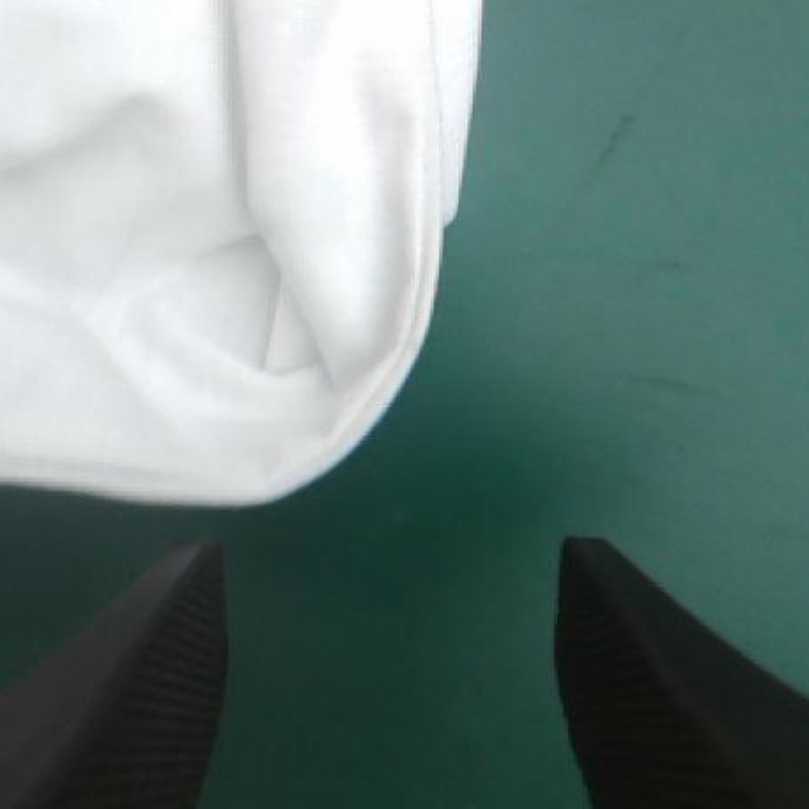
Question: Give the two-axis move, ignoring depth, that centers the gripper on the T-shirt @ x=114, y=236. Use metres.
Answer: left 0.05 m / up 0.04 m

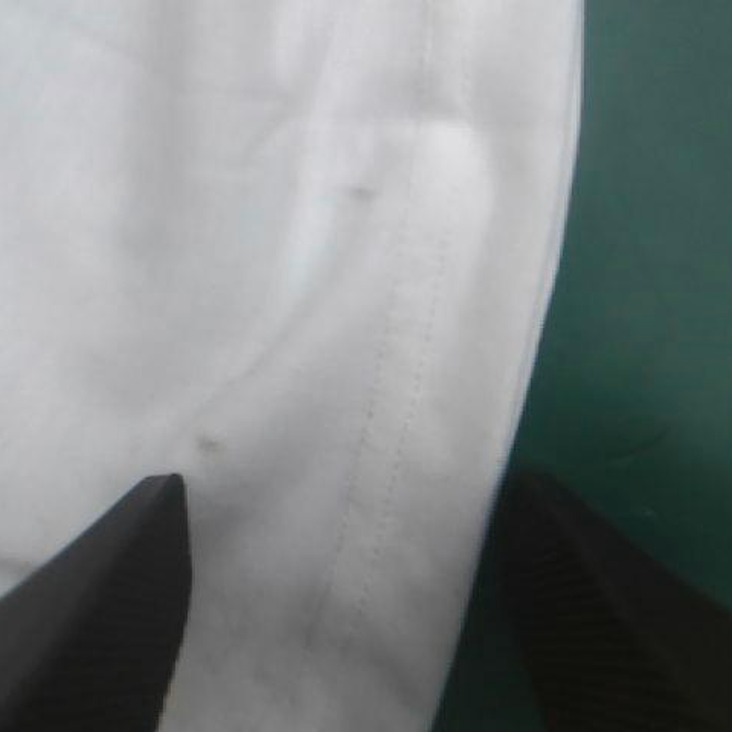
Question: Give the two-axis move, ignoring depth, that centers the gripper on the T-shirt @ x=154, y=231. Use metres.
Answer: left 0.03 m / up 0.04 m

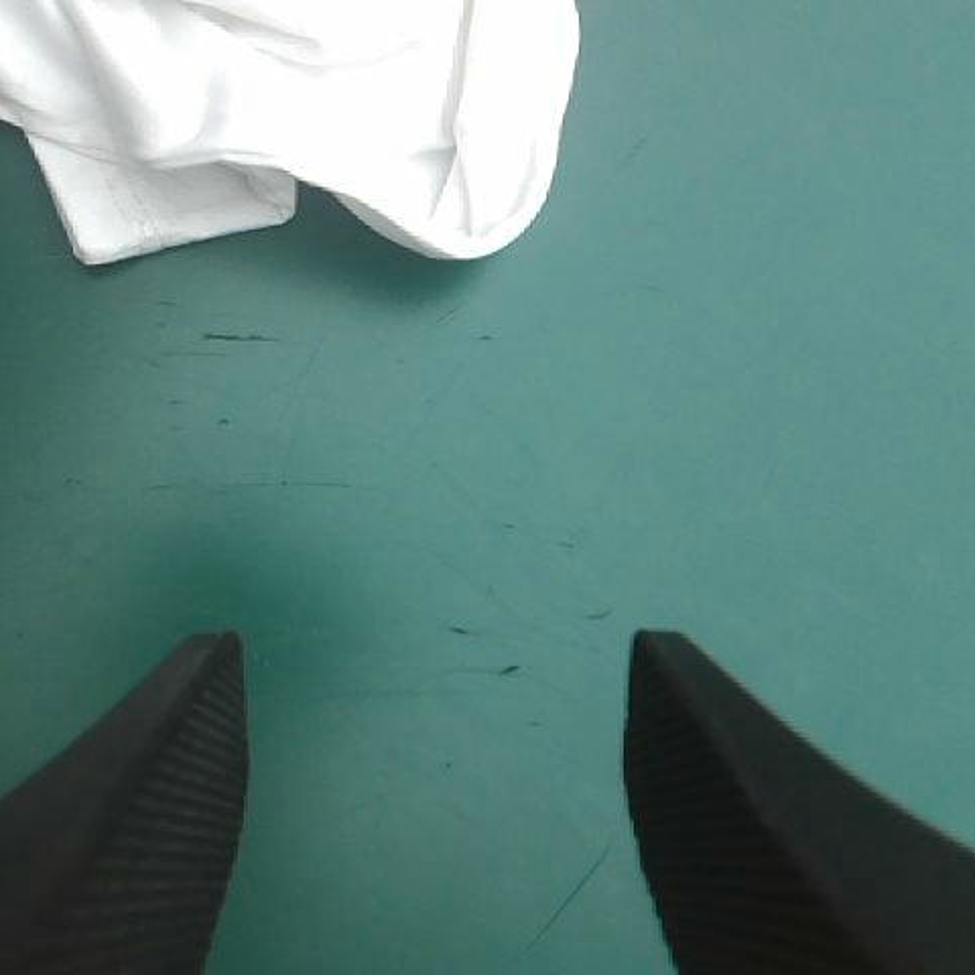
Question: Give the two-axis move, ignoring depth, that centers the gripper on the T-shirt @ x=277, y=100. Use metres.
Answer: left 0.04 m / up 0.06 m

